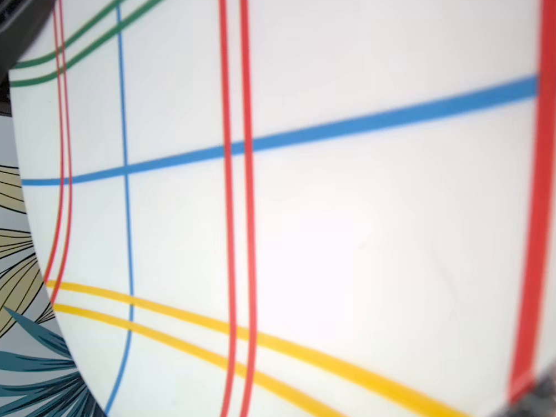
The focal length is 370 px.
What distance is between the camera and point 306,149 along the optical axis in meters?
0.072

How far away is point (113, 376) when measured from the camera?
0.130 m

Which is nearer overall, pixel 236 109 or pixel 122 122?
pixel 236 109

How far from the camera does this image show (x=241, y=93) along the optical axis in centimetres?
8.7

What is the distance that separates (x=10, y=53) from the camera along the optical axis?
193 millimetres

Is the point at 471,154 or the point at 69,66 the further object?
the point at 69,66

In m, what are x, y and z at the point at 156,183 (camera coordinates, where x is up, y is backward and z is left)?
(0.006, -0.116, 0.033)

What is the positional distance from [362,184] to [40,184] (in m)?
0.166

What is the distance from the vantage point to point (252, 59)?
84 millimetres

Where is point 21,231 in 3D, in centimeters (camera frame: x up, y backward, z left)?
(-3.4, -59.0, 34.5)

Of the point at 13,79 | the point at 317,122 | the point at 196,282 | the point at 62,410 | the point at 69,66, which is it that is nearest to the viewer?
the point at 317,122

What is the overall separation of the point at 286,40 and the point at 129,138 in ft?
0.231

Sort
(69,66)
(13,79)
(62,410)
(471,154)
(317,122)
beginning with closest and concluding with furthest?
(471,154), (317,122), (69,66), (13,79), (62,410)

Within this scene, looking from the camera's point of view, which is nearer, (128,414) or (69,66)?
(128,414)

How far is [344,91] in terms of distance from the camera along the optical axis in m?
0.065

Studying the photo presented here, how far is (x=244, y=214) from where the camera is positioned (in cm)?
8.5

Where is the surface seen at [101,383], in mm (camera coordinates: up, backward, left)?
(-56, -137, 59)

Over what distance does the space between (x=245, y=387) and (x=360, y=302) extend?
0.035 metres

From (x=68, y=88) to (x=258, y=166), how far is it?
11.5cm

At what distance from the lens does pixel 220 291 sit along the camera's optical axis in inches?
3.51

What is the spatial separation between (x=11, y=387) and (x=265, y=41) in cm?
71.9

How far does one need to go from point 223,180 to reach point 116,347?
0.072m

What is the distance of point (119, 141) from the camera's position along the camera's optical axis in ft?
0.435
